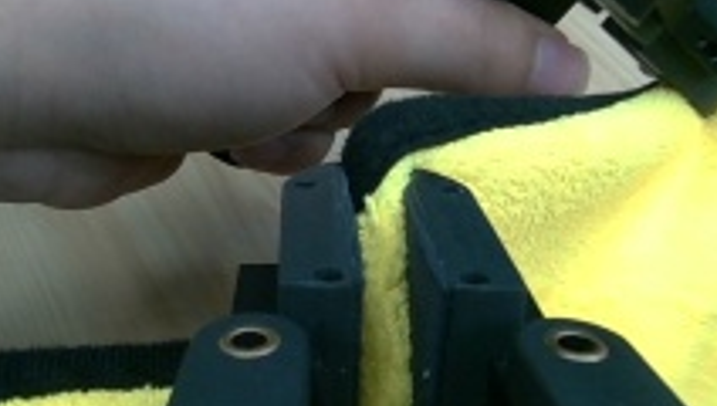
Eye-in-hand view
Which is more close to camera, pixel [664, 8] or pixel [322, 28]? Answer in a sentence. Depth-wise, of pixel [664, 8] and pixel [322, 28], the nearer is pixel [322, 28].
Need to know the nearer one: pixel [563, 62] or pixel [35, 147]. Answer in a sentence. From the camera's viewpoint, the closer of pixel [563, 62] and pixel [35, 147] is pixel [35, 147].
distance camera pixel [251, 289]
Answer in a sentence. Measured from the camera, pixel [251, 289] is 3.6 inches away.
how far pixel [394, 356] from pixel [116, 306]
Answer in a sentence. A string stretched from pixel [394, 356] to pixel [116, 306] would measure 6.3 inches.
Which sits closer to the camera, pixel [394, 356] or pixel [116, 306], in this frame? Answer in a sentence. Between pixel [394, 356] and pixel [116, 306], the one more in the foreground is pixel [394, 356].
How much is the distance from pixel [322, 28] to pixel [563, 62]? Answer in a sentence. The distance from pixel [322, 28] to pixel [563, 62] is 2.6 inches.
